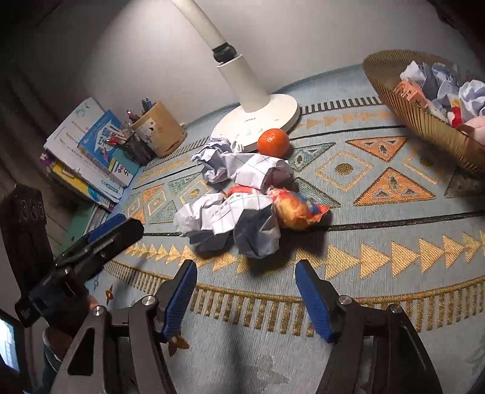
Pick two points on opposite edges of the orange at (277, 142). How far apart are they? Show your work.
Actual span ≈ 3.8 cm
Edge pixels: (258, 139), (290, 145)
Apparent span = √((290 - 258)² + (145 - 139)²) = 33 px
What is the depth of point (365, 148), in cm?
16.4
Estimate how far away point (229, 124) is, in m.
0.299
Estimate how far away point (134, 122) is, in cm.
35.3
